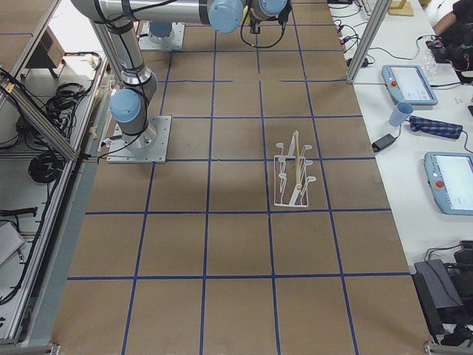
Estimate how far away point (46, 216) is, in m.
1.760
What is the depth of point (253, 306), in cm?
89.8
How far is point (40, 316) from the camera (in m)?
1.613
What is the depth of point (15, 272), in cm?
158.4
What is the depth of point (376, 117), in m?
1.391
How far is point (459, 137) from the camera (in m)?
1.311
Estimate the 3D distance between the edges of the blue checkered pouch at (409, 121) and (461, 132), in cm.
23.6
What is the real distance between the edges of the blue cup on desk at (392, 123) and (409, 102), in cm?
12.8
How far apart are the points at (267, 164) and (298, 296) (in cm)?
52.3
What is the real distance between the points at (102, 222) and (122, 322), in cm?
36.8
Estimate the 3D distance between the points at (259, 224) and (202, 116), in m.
0.592
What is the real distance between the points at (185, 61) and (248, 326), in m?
1.310
